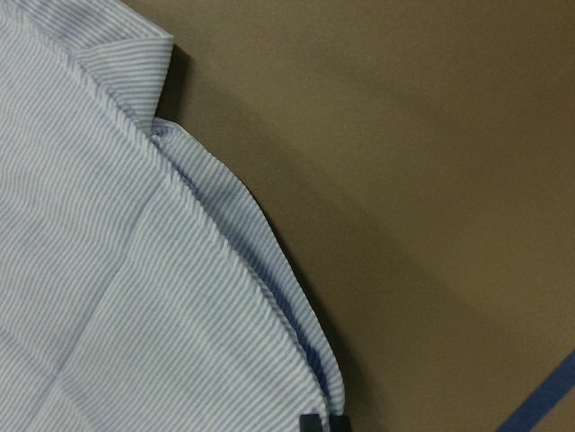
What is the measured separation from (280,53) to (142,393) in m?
0.167

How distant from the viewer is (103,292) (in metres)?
0.197

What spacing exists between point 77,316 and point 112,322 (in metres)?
0.021

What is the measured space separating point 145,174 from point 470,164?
5.46 inches

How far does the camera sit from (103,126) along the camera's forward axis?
18.8cm

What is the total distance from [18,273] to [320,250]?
0.155m

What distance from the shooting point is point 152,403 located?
0.621 ft

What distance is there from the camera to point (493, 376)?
0.176 metres

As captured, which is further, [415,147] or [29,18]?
[29,18]

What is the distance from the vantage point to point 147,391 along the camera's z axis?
0.625 ft

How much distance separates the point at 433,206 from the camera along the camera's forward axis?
0.176m

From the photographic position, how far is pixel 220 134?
19.3 centimetres

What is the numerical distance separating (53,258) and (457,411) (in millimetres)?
201

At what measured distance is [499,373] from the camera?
175 mm

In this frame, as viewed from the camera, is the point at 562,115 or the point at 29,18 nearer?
the point at 562,115

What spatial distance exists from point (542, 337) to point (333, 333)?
0.283 ft

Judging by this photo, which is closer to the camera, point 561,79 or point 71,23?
point 561,79

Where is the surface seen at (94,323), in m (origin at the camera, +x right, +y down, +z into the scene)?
(-0.093, 0.052, 0.200)

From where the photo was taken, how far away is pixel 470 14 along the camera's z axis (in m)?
0.169

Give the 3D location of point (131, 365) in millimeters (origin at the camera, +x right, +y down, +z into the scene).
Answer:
(-73, 71, 194)

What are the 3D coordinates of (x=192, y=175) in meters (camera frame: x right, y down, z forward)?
(-0.044, -0.018, 0.189)
